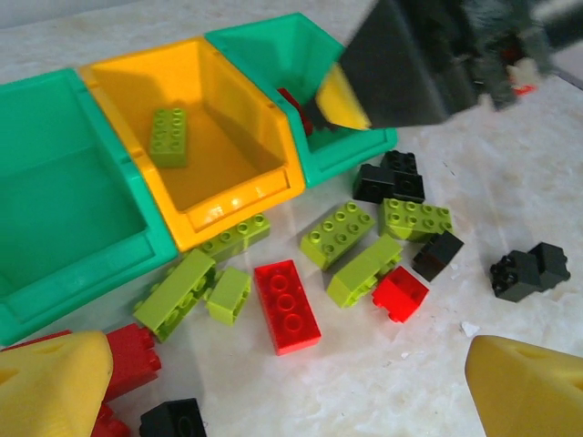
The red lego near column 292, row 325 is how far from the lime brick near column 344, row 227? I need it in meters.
Roughly 0.10m
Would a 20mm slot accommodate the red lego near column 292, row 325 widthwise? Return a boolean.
False
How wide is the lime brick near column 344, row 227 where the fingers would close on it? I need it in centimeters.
Roughly 3cm
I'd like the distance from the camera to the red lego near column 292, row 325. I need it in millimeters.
Roughly 257mm
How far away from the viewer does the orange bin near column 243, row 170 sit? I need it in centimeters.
Roughly 36cm
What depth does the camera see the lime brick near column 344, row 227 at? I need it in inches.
Roughly 12in
